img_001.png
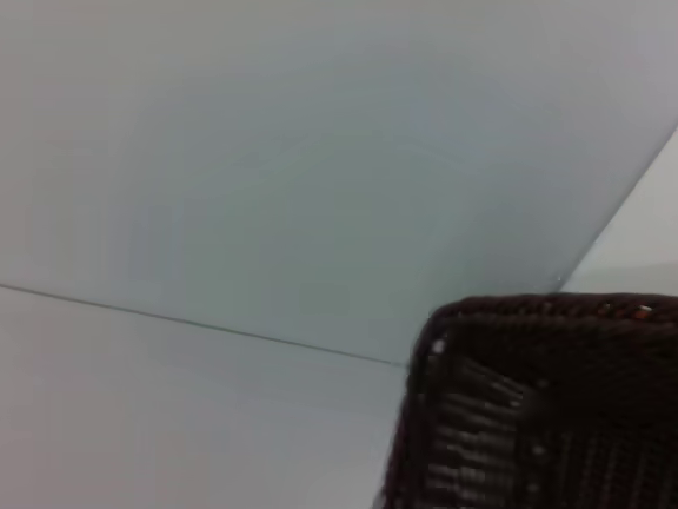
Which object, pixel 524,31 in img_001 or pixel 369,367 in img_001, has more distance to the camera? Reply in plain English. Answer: Pixel 369,367 in img_001.
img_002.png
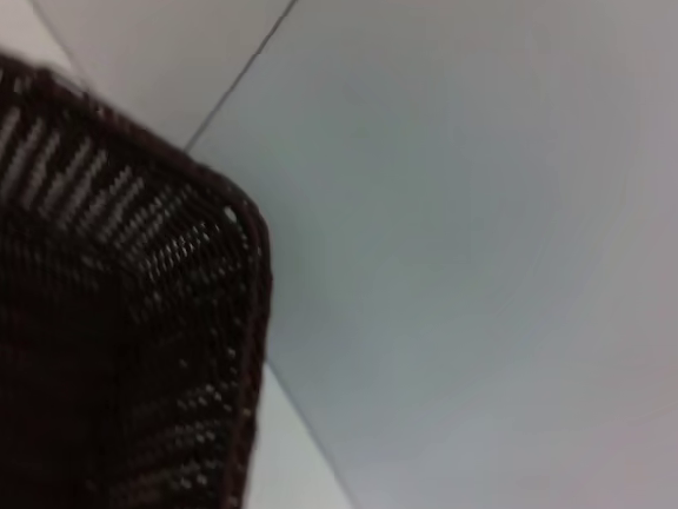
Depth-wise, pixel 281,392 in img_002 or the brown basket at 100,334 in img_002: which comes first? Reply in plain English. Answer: Closer: the brown basket at 100,334 in img_002
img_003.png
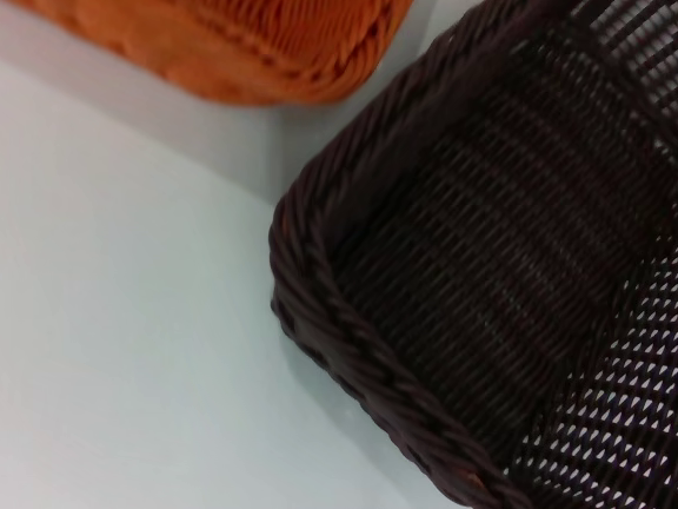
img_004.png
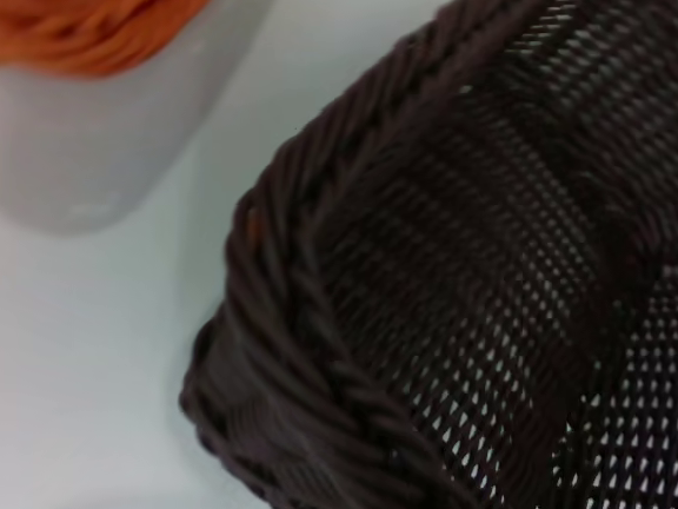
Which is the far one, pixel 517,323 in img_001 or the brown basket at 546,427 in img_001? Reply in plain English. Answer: The brown basket at 546,427 in img_001, by depth.
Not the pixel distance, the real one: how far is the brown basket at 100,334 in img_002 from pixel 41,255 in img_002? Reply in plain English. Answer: Just about 5.4 cm.
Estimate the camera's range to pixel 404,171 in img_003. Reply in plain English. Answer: Looks like 34.7 cm.
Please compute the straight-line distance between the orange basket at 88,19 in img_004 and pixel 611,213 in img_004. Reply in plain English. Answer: Straight line: 27.6 cm.
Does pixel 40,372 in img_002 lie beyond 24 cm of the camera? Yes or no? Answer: Yes
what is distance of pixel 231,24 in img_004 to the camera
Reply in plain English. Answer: I'd say 29.2 cm.
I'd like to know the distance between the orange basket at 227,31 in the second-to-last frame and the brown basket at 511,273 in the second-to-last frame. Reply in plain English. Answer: Close to 19.2 cm.
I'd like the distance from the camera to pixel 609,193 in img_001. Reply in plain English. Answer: Depth: 45.5 cm.
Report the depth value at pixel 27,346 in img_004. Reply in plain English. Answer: Roughly 22.8 cm from the viewpoint.
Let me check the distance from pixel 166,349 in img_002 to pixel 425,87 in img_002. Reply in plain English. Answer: ~19.7 cm
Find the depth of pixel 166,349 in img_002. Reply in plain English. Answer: Close to 38.4 cm.
